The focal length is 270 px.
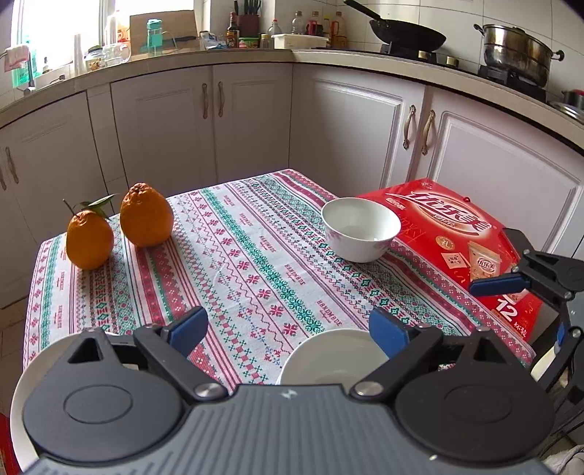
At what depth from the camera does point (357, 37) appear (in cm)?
114.0

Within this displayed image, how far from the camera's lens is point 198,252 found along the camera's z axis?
36.5 centimetres

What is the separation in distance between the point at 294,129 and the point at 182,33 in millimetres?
785

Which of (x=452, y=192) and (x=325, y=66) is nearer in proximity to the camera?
(x=452, y=192)

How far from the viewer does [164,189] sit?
993 mm

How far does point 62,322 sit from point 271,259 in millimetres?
297

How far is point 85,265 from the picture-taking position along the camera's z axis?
0.984ft

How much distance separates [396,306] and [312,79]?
993 mm

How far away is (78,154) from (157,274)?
29.50 inches

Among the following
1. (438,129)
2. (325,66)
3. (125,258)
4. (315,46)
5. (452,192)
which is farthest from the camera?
(315,46)

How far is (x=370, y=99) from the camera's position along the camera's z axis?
30.94 inches

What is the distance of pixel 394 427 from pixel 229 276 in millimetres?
305

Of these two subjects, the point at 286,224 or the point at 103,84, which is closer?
the point at 286,224

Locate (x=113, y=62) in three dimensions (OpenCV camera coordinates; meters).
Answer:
(-0.653, -0.682, 0.678)

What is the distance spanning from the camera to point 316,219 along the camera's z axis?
17.37 inches

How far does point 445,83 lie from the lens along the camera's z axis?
0.529 metres

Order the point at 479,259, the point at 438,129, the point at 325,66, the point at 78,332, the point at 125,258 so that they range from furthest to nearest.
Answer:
the point at 325,66 > the point at 438,129 > the point at 479,259 > the point at 125,258 > the point at 78,332

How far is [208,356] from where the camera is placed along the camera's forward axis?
0.243 meters

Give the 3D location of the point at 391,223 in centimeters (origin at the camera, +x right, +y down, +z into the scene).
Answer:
(14.4, -3.1, 36.3)

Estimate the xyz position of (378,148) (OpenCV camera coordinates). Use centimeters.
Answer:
(30.3, -33.0, 84.7)

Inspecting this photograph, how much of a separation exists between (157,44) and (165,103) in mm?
379

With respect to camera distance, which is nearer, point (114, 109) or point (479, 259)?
point (479, 259)

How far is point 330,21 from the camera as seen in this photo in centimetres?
111.3
